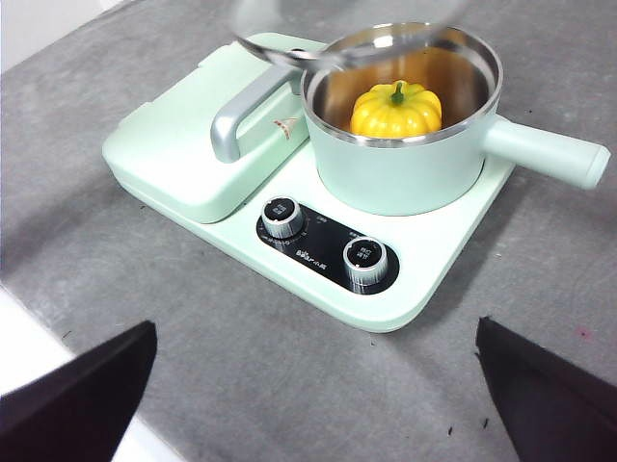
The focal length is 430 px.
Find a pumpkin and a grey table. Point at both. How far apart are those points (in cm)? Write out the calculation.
Pumpkin: pixel (397, 109), depth ≈ 37.5 cm
Grey table: pixel (240, 366), depth ≈ 36.7 cm
Offset in the image plane ≈ 25.7 cm
Depth offset = 37.5 − 36.7 = 0.8 cm
Distance = √(offset in the image plane² + depth offset²) = √(25.7² + 0.8²) = 25.7 cm
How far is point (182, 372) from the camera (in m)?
0.37
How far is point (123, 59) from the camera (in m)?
0.73
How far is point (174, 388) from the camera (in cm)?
36.5
